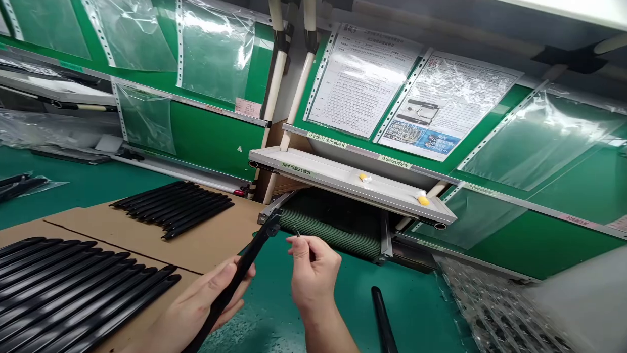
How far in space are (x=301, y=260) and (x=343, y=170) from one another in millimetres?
400

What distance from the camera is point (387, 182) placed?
21.21 inches

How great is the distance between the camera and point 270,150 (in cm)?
57.6

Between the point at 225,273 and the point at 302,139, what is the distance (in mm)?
552

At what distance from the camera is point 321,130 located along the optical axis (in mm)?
519

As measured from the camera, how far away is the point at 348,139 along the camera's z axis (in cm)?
50.5

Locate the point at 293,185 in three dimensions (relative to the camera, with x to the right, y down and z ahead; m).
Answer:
(-0.086, 0.056, 0.749)

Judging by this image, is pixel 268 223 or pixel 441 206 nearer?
pixel 268 223

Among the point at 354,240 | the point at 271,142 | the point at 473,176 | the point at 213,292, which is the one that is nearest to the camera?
the point at 213,292

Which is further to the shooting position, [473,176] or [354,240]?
[354,240]

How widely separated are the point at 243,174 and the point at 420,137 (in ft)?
2.322

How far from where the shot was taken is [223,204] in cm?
73.7

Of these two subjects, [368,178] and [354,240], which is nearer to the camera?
[368,178]

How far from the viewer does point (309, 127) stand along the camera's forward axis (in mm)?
528

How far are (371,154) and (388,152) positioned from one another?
0.054m

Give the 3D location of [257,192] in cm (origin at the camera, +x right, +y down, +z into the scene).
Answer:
(-27.2, 10.7, 83.5)

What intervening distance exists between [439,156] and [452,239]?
17.39 inches

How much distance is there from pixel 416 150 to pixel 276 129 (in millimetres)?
519

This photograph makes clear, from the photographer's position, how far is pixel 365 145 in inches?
19.67

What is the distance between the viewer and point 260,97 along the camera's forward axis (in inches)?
22.17

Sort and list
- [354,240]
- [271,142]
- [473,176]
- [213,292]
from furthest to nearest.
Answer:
[271,142]
[354,240]
[473,176]
[213,292]

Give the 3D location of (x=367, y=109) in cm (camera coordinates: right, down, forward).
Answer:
(15.6, -25.4, 44.3)

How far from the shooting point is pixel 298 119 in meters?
0.537
